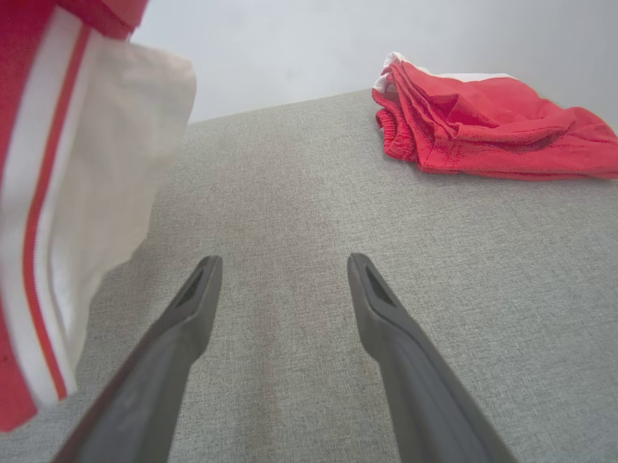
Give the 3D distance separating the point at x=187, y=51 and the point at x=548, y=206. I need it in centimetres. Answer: Approximately 54.2 centimetres.
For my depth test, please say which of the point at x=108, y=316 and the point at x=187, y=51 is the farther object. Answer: Probably the point at x=187, y=51.
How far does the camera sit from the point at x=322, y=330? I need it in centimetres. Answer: Approximately 17.1 centimetres.
